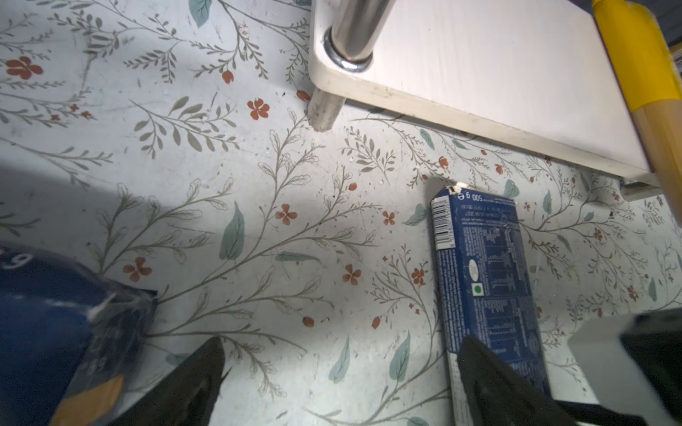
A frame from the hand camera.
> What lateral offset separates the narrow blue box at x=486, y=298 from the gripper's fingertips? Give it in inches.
Right 4.1 in.
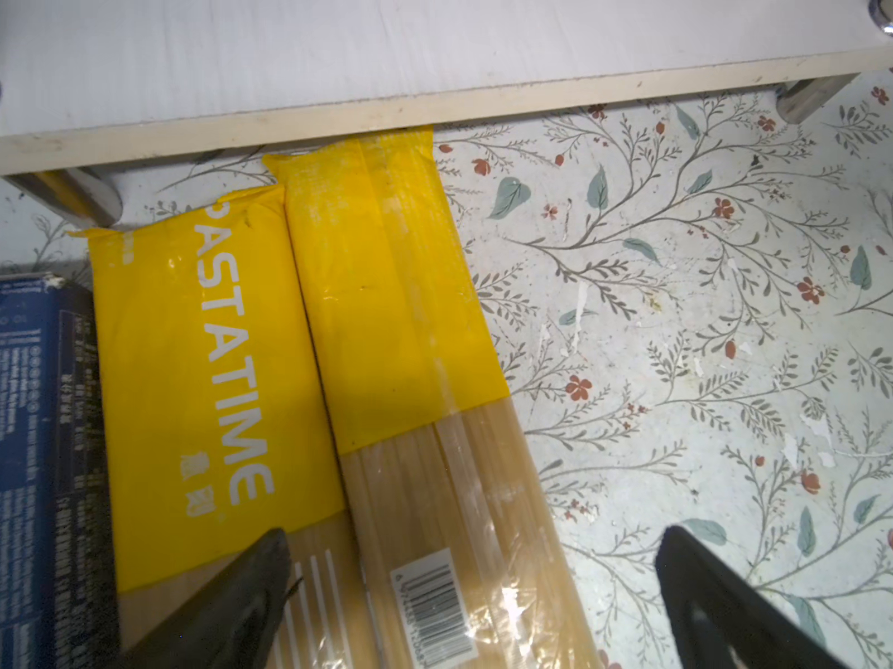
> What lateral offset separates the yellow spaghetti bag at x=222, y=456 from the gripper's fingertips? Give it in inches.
Left 3.8 in.
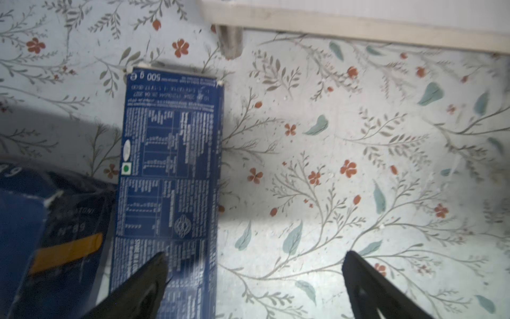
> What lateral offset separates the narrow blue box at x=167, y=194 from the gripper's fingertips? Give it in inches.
Left 2.5 in.
